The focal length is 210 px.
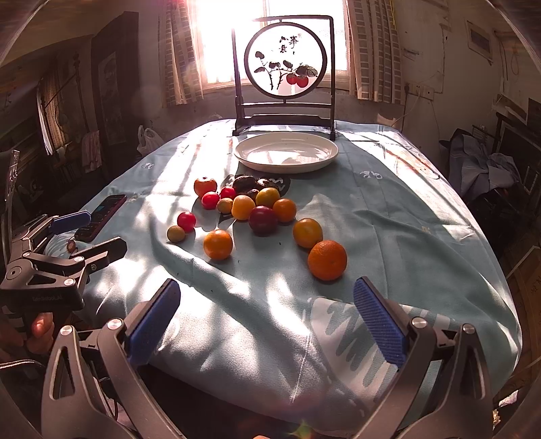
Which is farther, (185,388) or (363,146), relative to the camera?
(363,146)

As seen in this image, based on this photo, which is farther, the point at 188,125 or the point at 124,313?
the point at 188,125

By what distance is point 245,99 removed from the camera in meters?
1.224

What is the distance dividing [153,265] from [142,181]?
0.329 metres

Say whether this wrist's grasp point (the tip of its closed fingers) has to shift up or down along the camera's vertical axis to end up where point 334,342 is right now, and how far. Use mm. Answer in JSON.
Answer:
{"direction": "down", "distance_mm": 66}

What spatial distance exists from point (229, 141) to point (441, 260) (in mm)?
641

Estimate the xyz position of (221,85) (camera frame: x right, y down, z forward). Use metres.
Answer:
(-0.318, -0.922, 1.188)

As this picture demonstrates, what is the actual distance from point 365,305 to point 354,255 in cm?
16.1

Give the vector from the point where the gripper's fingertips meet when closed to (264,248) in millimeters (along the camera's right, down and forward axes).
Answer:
(-6, 0, 145)

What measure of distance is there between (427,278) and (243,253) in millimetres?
244

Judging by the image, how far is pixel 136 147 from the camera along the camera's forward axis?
145.6 cm

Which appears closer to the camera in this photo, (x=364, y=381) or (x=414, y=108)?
(x=364, y=381)

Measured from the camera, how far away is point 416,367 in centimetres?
4.0

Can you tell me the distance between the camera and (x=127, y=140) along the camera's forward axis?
1410 millimetres

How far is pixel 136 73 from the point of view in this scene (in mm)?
1172

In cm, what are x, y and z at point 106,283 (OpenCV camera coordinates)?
(-22.1, 8.7, 21.2)

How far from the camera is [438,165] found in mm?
1059

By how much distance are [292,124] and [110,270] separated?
2.310 feet

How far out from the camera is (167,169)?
1.670ft

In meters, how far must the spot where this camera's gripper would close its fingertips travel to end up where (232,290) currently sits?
0.086

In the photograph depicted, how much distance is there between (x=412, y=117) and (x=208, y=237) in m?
1.414

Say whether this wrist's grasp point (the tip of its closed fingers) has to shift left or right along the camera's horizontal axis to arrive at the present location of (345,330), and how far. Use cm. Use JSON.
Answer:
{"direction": "right", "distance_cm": 6.6}

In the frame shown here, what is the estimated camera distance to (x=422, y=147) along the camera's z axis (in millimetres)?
1044

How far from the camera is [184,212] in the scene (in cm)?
30.8

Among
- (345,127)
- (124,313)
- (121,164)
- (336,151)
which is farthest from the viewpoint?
(121,164)

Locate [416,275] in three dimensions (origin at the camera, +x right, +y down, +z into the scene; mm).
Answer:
(184, 68, 204)

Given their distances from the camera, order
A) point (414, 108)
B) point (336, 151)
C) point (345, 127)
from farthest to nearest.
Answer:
point (414, 108)
point (345, 127)
point (336, 151)
